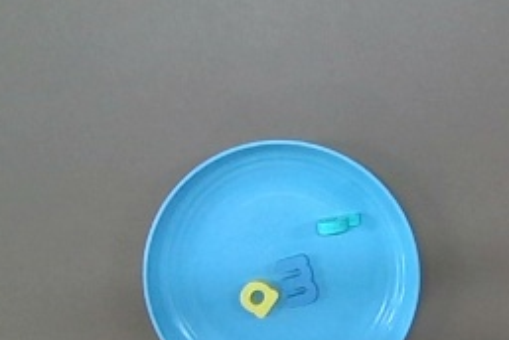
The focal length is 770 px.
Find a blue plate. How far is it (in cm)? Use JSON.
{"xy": [257, 212], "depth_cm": 55.8}
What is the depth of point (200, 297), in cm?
56.6
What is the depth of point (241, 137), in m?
0.56
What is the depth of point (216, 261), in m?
0.56
